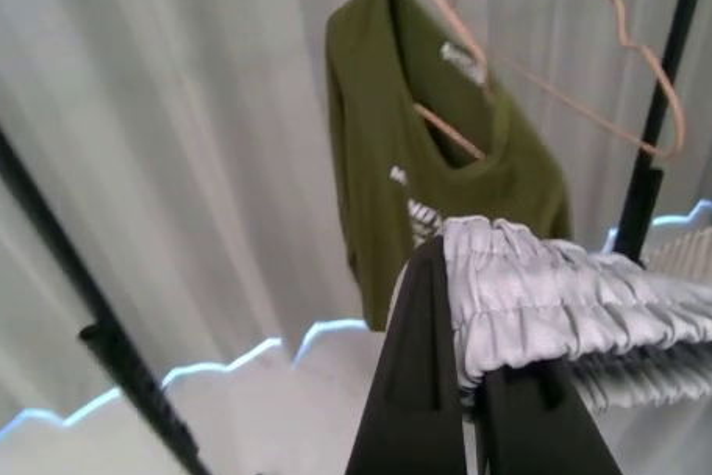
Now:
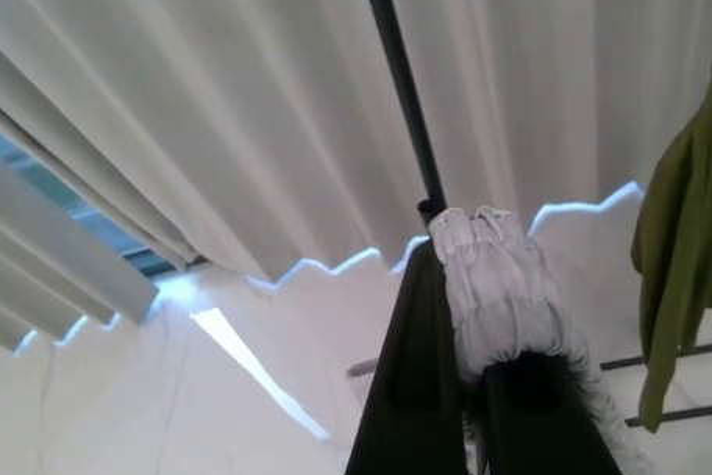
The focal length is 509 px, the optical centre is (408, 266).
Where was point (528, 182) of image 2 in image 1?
[288, 302]
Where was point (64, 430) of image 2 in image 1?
out of view
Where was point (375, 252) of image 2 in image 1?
[119, 393]
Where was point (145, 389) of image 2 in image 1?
out of view
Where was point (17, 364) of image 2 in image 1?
out of view
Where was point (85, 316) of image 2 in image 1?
out of view
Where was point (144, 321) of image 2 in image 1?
out of view
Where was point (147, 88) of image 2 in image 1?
out of view
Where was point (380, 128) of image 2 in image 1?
[113, 251]
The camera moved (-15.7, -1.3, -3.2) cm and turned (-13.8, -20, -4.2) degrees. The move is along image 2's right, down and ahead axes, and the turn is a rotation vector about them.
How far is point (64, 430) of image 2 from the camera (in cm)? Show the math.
Same point in image 1: out of view, so can't triangulate
Depth by eye: about 155.6 cm
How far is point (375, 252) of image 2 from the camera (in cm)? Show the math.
Same point in image 1: (119, 393)
Lens distortion: small
Corrected for the turn = (119, 393) rotated by (13.8, 20, 4.2) degrees = (324, 247)
Disparity in x = 324 - 375 = -51 px
Pixels from centre = 324 - 408 = -84 px
Depth = (focal length * move right - pixels from centre * move ahead) / disparity = (509 * (-15.7) - (-84) * (-3.2)) / (-51) = (-7991.3 - 268.8) / (-51) = -8260.1 / (-51) = 162.0 cm
